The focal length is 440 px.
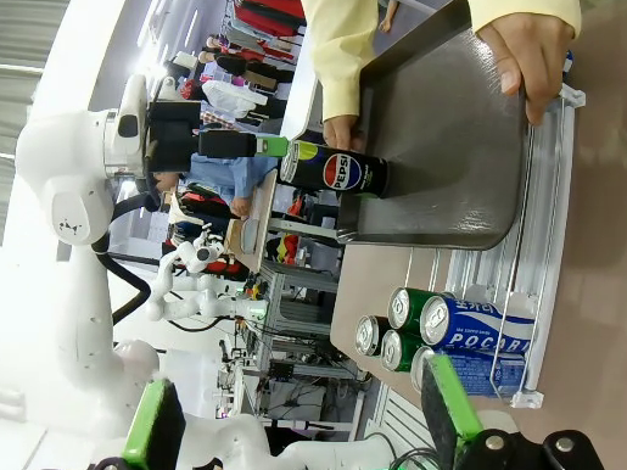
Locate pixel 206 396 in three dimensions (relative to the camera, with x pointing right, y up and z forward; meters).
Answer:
(-0.723, -1.069, 2.777)

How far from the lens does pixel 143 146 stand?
47.0cm

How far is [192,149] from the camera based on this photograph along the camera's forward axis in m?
0.498

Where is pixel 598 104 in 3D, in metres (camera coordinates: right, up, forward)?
(0.334, 0.159, 0.434)

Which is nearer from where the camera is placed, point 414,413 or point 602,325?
point 602,325

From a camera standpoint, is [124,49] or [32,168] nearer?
[32,168]

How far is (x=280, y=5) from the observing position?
348.2 cm

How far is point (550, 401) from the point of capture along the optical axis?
42.5 cm

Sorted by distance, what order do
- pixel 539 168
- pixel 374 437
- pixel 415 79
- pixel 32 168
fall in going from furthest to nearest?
1. pixel 374 437
2. pixel 415 79
3. pixel 539 168
4. pixel 32 168

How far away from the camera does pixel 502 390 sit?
1.462ft

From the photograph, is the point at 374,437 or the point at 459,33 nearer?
the point at 459,33

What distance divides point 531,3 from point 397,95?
0.315 meters

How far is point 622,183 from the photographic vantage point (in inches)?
15.34

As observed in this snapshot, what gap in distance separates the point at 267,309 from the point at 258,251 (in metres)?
0.323

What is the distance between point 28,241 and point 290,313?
2.365m

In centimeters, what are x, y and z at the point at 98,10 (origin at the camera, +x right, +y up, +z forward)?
(-195.1, 203.1, 332.5)

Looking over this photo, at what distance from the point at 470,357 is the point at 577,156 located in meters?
0.270

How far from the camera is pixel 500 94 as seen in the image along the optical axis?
15.53 inches

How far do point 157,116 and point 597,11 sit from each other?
1.853ft

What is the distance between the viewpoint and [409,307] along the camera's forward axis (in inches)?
19.83

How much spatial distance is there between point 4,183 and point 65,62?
45.97 inches

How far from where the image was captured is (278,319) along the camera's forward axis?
97.14 inches

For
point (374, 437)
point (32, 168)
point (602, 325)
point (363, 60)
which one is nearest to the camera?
point (602, 325)
